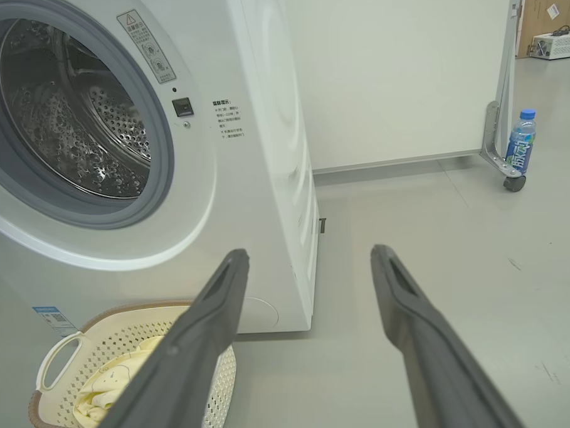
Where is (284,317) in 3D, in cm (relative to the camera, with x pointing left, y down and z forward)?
(0.2, 20.4, 59.3)

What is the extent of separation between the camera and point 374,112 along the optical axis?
1.01 m

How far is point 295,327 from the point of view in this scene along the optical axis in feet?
1.99

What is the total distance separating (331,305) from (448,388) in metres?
0.66

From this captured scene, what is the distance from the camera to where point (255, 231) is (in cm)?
48.6

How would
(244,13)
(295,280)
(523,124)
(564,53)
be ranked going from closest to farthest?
(244,13) → (295,280) → (523,124) → (564,53)

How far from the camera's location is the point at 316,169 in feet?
3.71

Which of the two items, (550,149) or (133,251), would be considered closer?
(133,251)

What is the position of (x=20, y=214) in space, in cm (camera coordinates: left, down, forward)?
(46.0, 0.2, 56.5)

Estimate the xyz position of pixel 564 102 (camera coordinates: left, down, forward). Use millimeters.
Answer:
(-1399, -566, 1453)

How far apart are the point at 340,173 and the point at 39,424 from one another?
1.12m

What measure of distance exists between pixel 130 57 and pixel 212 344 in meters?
0.43

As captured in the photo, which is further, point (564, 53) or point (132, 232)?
point (564, 53)

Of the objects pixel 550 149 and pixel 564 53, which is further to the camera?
pixel 564 53

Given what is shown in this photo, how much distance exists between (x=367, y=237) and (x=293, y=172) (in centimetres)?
37.9

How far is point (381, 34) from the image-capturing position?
2.953 ft

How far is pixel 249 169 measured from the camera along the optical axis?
43.3cm

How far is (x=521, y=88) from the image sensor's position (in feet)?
5.80

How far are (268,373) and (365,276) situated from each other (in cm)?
32.7

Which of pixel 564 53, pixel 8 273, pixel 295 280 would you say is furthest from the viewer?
pixel 564 53

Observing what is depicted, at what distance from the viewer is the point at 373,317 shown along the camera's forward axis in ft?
2.09

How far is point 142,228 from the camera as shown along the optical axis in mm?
542

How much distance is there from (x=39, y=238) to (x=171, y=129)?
364mm
